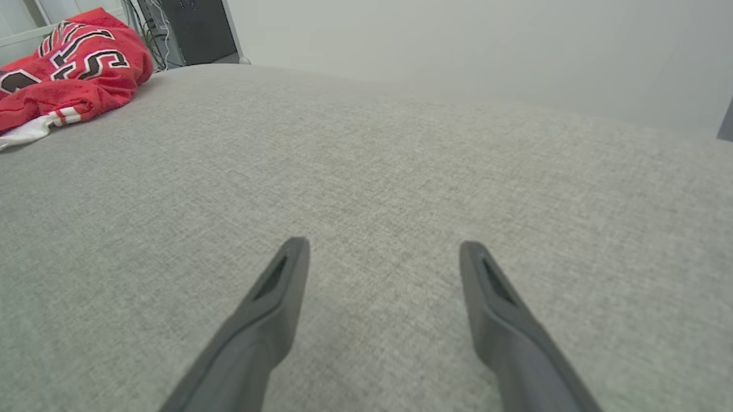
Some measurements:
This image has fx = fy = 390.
Q: What is the distance between the camera and the spot at pixel 676,319?
A: 3.7in
Q: Depth to the spot at pixel 23,215, please.
A: 7.6in
Q: Which one's further back, the spot at pixel 638,269 or the spot at pixel 509,193?
A: the spot at pixel 509,193
Q: Is the spot at pixel 212,229 less than 5in from the camera?
A: no
Q: Depth estimate for the spot at pixel 213,28, please.
A: 79.6in
Q: Estimate how far from the lens the spot at pixel 644,168 is.
A: 6.3in
